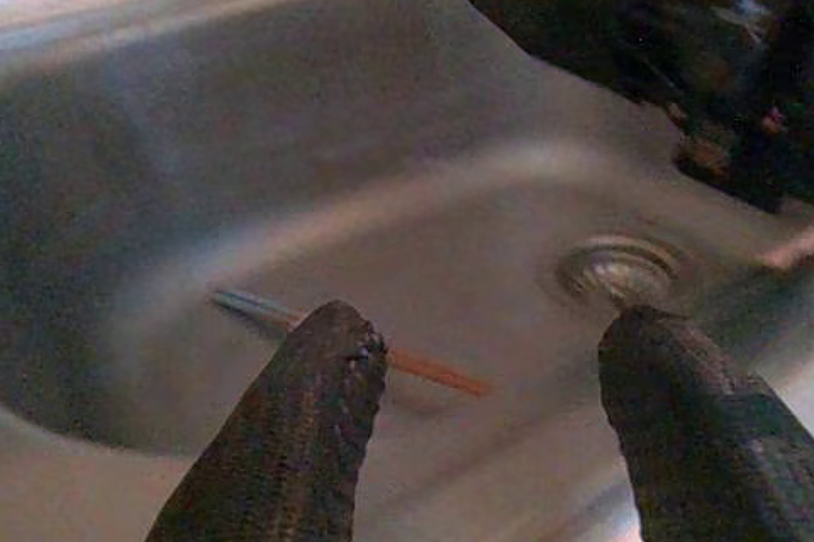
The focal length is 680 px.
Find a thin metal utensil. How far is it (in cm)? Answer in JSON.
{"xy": [236, 300], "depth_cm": 46.0}
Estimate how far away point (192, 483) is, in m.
0.067
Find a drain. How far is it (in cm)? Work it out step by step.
Location: (613, 268)
Opposite edges: (555, 274), (682, 274)
Size in the image = 682 - 555 = 127 px
Physical size ~ 9.0 cm
Distance from the camera = focal length * physical size / size in the image = 680 * 9.0 / 127 = 48.2 cm
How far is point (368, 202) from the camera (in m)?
0.522
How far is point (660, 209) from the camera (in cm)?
52.2
